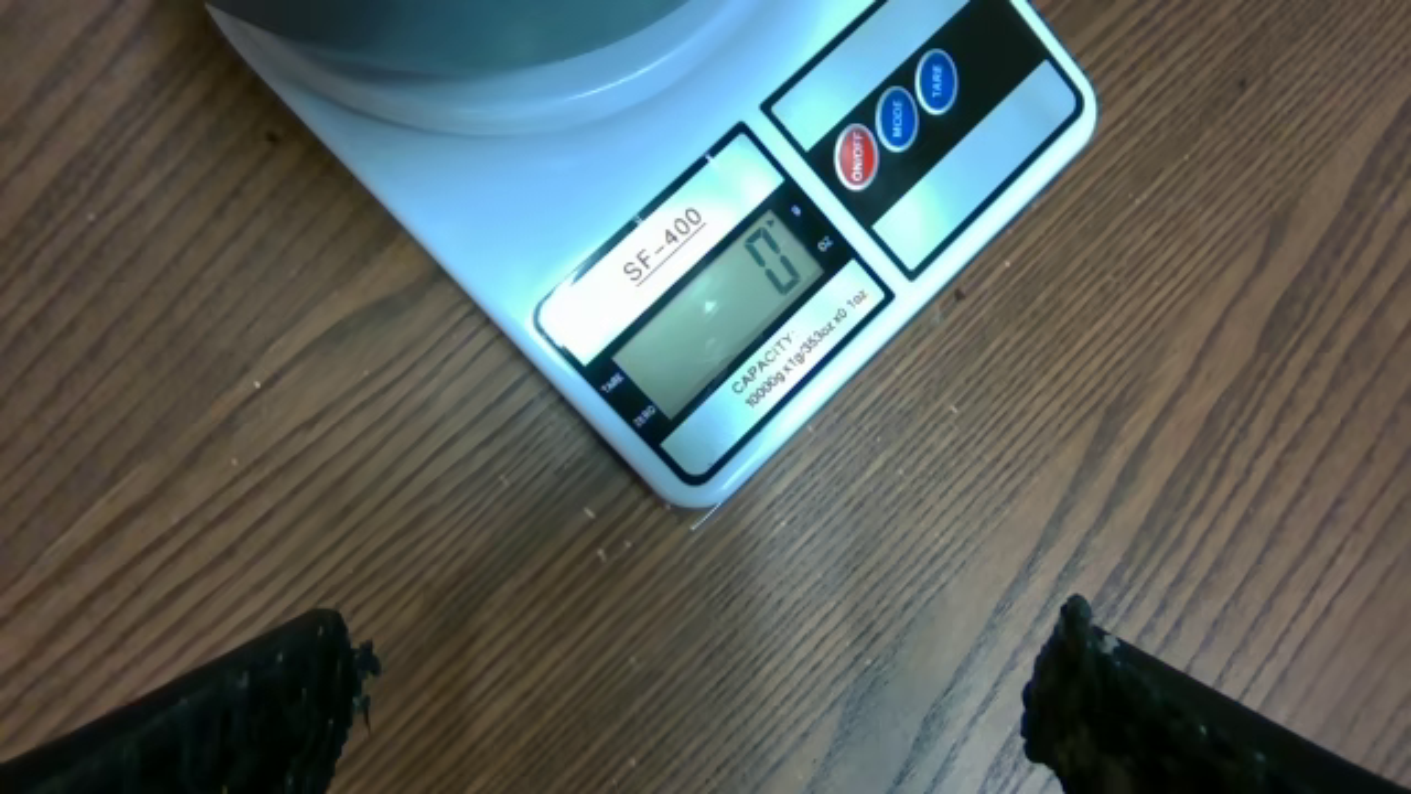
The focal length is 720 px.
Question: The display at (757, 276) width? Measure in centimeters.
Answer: 2.0 cm

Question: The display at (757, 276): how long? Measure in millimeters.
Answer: 51 mm

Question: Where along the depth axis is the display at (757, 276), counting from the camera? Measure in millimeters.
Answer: 167 mm

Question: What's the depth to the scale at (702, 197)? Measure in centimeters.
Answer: 16.5 cm

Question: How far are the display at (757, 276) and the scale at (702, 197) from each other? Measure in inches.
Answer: 0.9 in

